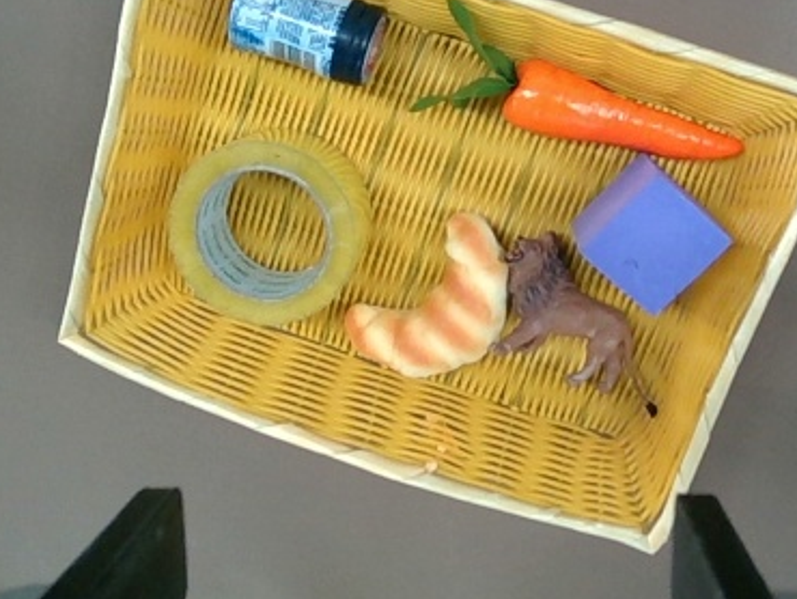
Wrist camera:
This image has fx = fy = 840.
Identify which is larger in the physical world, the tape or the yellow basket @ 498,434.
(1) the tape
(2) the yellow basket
2
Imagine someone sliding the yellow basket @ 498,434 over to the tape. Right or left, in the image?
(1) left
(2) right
1
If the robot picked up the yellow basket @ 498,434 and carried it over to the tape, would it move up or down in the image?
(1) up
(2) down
1
